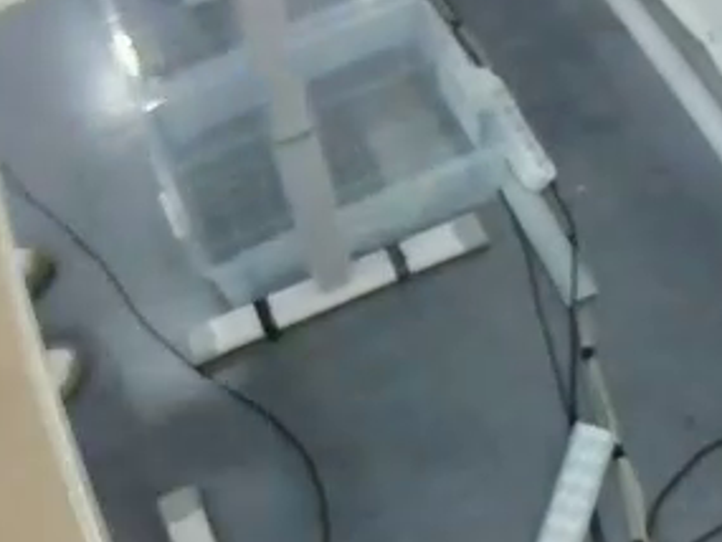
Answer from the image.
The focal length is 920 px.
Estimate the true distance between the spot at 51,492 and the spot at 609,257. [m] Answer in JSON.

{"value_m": 1.14}

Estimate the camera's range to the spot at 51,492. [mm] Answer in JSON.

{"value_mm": 444}

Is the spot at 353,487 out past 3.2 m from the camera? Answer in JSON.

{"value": false}

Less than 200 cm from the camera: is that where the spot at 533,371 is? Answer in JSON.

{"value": true}

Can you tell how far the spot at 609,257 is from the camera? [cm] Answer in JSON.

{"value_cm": 144}

